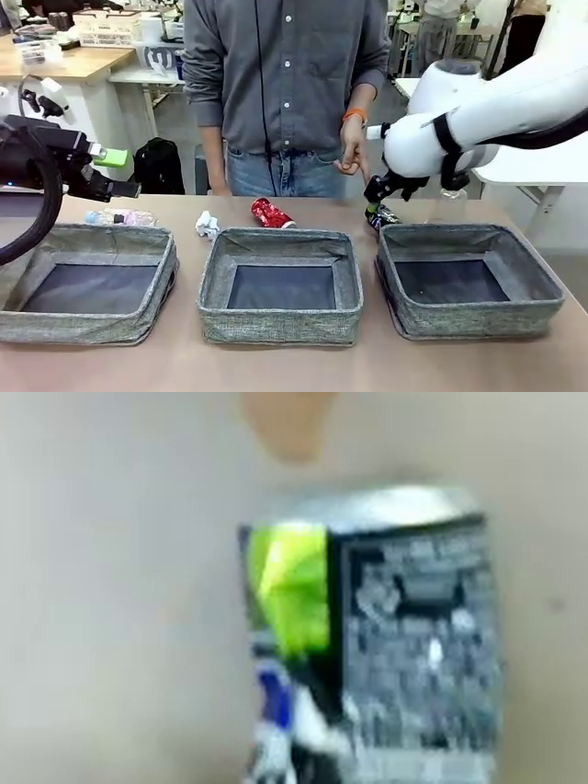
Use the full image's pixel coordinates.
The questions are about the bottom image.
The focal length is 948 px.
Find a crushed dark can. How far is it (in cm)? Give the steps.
Position in the image: (365, 759)
Edges: (250, 752), (495, 763)
Span in pixels = sqrt((495 - 250)^2 + (763 - 752)^2) = 245 px
True span: about 5.1 cm
Depth = focal length * true span / span in pixels = 948 * 5.1 / 245 = 19.7 cm
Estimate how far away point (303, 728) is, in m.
0.188
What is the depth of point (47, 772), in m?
0.229
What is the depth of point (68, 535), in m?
0.224
